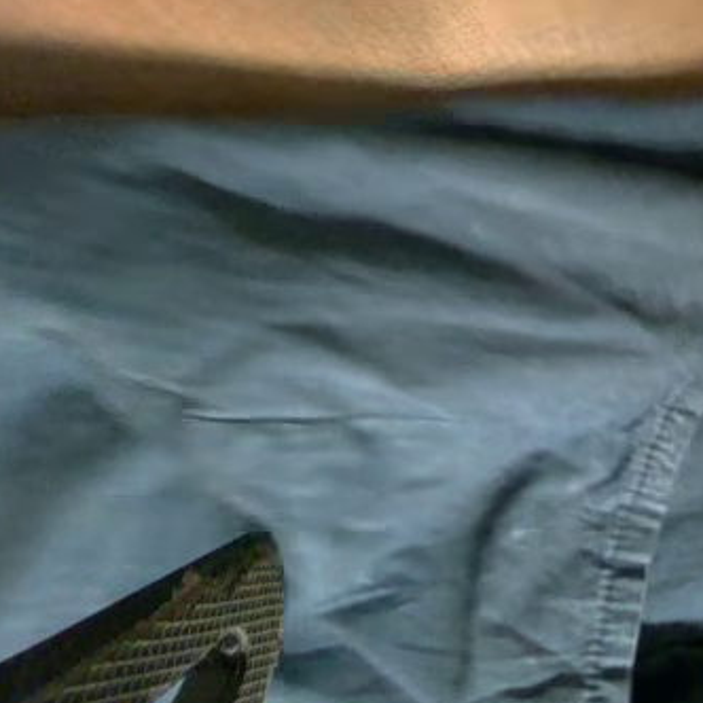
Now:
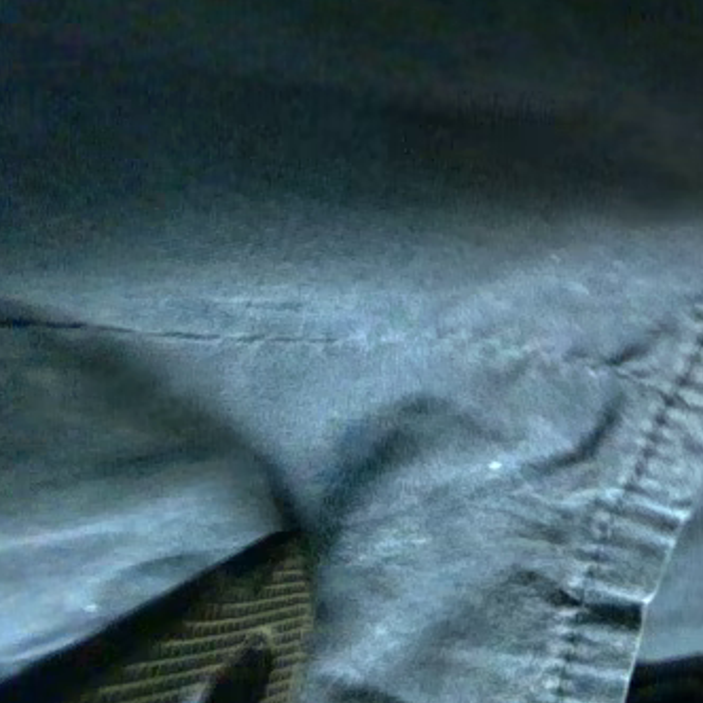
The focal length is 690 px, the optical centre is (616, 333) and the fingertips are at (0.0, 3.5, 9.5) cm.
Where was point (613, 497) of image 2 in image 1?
[628, 500]
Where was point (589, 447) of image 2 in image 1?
[616, 474]
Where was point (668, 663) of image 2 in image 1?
[663, 627]
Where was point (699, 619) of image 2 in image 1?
[678, 584]
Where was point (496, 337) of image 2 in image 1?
[578, 420]
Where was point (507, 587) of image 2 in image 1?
[574, 561]
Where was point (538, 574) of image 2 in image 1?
[590, 552]
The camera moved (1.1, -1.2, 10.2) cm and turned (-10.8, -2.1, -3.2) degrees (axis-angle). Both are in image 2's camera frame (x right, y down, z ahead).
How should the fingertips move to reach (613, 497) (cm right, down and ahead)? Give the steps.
In image 1: (628, 500)
Lens distortion: small
With the camera's turn undone = (628, 500) rotated by (10.8, 2.1, 3.2) degrees = (647, 368)
Parallax in y = 368 - 497 = -129 px
Pixels from centre = 368 - 333 = 35 px
Depth = (focal length · move down - pixels from centre · move ahead) / parallax = (690 · (-1.2) - 35 · 10.2) / (-129) = (-828 - 357) / (-129) = -1185 / (-129) = 9.2 cm
Right of the camera = (x - centre x) · depth / focal length = (613 - 616) · 9.2 / 690 = 0.0 cm
Down from the camera = (y - centre y) · depth / focal length = (497 - 333) · 9.2 / 690 = 2.2 cm
Offset = (right, down, depth) - fingertips = (0.0, 2.2, 9.2) - (0.0, 3.5, 9.5) = (0.0, -1.3, -0.3) cm
Between the fingers? maybe
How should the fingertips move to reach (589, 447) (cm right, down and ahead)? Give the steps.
In image 1: (616, 474)
Lens distortion: small
With the camera's turn undone = (616, 474) rotated by (10.8, 2.1, 3.2) degrees = (637, 343)
Parallax in y = 343 - 447 = -104 px
Pixels from centre = 343 - 333 = 10 px
Depth = (focal length · move down - pixels from centre · move ahead) / parallax = (690 · (-1.2) - 10 · 10.2) / (-104) = (-828 - 102) / (-104) = -930 / (-104) = 8.9 cm
Right of the camera = (x - centre x) · depth / focal length = (589 - 616) · 8.9 / 690 = -0.3 cm
Down from the camera = (y - centre y) · depth / focal length = (447 - 333) · 8.9 / 690 = 1.5 cm
Offset = (right, down, depth) - fingertips = (-0.3, 1.5, 8.9) - (0.0, 3.5, 9.5) = (-0.3, -2.0, -0.6) cm
Between the fingers? no
